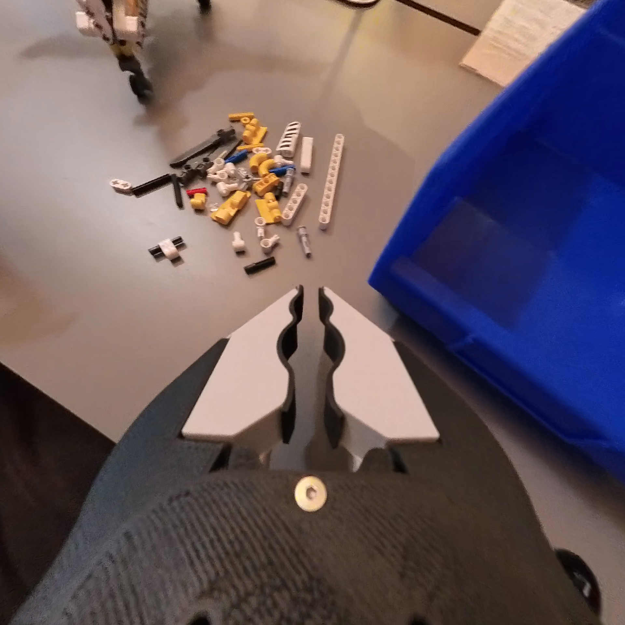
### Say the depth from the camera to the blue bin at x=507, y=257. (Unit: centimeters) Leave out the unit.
21.7

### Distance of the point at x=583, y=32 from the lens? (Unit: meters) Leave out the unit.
0.177

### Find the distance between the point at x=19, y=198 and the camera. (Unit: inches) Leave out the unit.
7.6

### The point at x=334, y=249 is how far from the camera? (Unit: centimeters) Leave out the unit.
20.5

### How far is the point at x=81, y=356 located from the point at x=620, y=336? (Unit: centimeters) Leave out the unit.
37.7

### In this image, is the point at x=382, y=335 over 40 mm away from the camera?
Yes.

